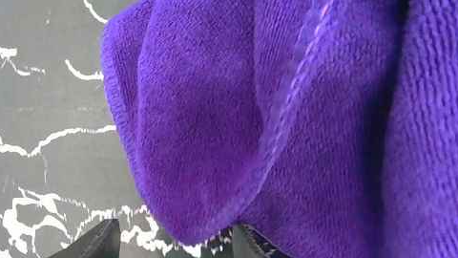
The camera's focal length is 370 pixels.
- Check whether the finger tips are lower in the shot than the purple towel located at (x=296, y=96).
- Yes.
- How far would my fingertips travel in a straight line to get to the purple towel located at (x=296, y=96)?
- The distance separating the purple towel from the fingertips is 7.8 centimeters.
